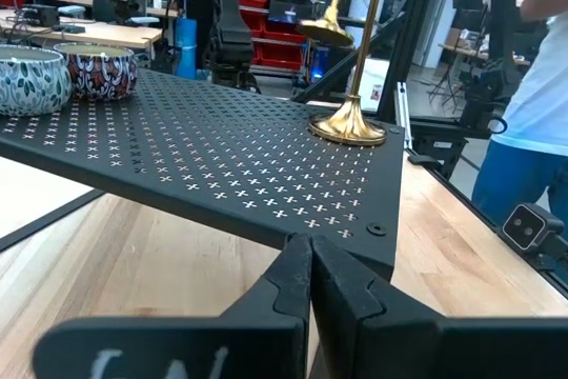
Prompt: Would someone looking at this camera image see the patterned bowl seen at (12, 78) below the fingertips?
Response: No.

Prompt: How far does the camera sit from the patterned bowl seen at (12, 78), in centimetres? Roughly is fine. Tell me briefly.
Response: Looks like 21 centimeters.

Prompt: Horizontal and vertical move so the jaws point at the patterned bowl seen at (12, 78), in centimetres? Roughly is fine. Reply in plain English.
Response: Needs 18 centimeters left and 5 centimeters up to point at the patterned bowl seen at (12, 78).

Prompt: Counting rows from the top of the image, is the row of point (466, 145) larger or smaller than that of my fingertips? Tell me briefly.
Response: The row number is smaller for point (466, 145).

